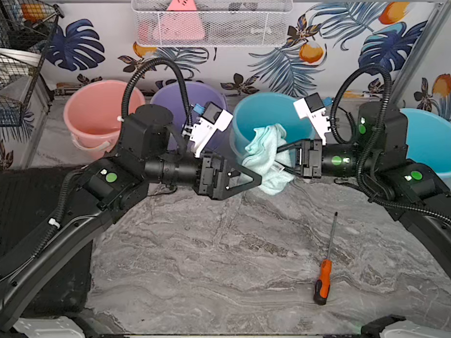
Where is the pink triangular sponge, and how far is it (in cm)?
(181, 21), 92.5 cm
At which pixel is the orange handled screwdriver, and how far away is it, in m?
(321, 293), 0.819 m
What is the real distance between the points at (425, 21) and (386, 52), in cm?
13.2
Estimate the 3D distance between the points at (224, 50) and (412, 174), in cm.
72.1
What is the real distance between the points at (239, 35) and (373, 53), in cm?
48.8
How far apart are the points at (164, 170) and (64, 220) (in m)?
0.17
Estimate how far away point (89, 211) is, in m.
0.47
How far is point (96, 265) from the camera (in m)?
0.89
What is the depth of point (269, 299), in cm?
83.8
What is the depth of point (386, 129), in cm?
52.5
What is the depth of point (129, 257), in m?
0.90
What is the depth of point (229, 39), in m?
0.92
